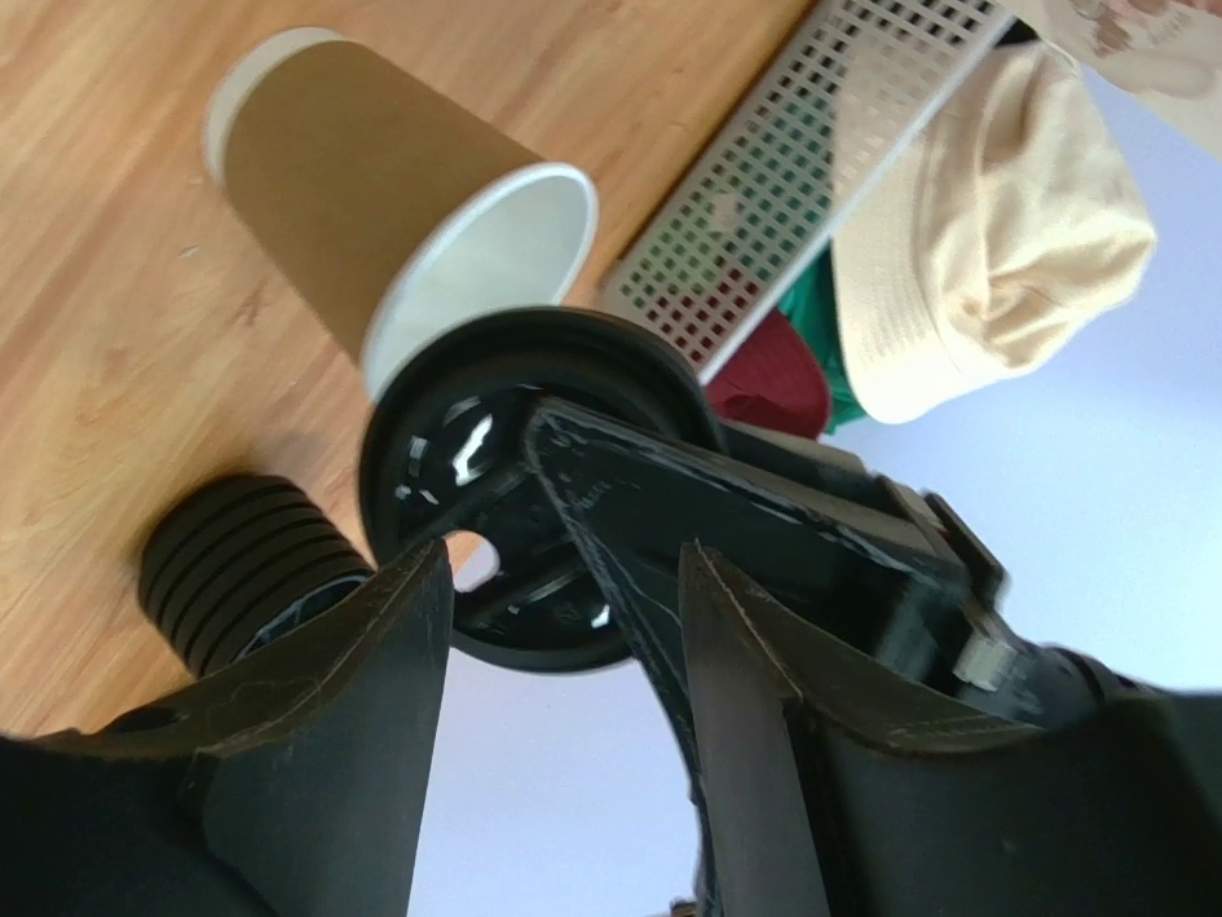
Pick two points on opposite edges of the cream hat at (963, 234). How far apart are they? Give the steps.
Real size ≈ 19.6 cm
Edges: (837, 300), (1120, 154)
Size in pixels = √((1120 - 837)² + (300 - 154)²) = 318 px
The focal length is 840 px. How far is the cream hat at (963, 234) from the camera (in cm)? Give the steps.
Depth = focal length · real size / size in pixels = 840 · 19.6 / 318 = 51.8 cm
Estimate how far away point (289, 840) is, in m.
0.066
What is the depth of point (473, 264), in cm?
28.0
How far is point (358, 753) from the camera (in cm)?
8.5
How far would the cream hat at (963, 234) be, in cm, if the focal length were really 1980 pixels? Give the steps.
Depth = focal length · real size / size in pixels = 1980 · 19.6 / 318 = 122.0 cm
